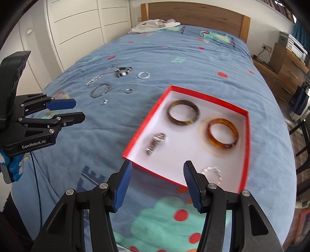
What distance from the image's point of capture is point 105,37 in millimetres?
1145

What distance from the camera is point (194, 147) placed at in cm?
22.4

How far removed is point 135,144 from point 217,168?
15.9 cm

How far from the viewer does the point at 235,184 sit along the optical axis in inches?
6.38

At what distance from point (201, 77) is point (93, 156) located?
0.400 meters

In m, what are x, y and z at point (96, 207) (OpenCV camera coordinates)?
(-0.035, 0.043, 0.052)

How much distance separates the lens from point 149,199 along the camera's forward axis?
0.169m

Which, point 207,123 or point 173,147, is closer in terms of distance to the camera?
point 173,147

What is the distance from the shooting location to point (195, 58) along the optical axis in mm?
484

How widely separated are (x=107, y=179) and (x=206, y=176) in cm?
17.9

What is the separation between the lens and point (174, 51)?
1.737 ft

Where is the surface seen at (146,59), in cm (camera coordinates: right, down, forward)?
(-5.0, -32.4, 45.9)

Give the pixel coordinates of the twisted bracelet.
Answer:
(212, 171)

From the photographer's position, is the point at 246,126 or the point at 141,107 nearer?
the point at 246,126

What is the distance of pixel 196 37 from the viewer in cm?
82.9

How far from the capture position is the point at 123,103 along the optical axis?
0.965 ft

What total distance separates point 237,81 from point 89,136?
0.534 m

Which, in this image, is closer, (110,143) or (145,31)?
(110,143)
